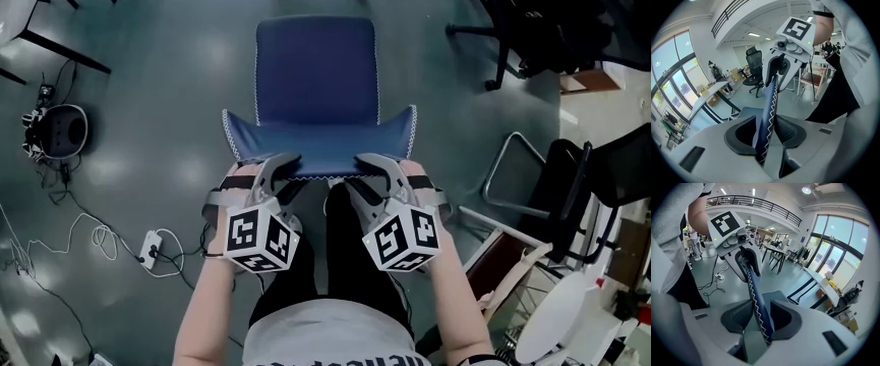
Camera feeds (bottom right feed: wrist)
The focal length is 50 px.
Operator: Work out how much farther the point at (x=783, y=270) lies from the camera than the point at (x=773, y=277) does. In m, please.
Robot: 0.62 metres
Operator: Of the point at (x=749, y=229) and the point at (x=801, y=274), is the latter farther from the camera? Yes or no?
Robot: no
Operator: what depth is the point at (x=786, y=262) at
In m, please.
Robot: 3.48 metres
Operator: Is the point at (x=797, y=237) nearer to the camera than the point at (x=786, y=230), or the other way round?
Robot: the point at (x=797, y=237)
Operator: Let me check the distance from the point at (x=783, y=270) to the point at (x=797, y=237). In m, please.
Robot: 3.73 metres
Operator: I'm wondering how far the point at (x=773, y=277) is from the point at (x=801, y=274). In m, please.
Robot: 2.02 metres
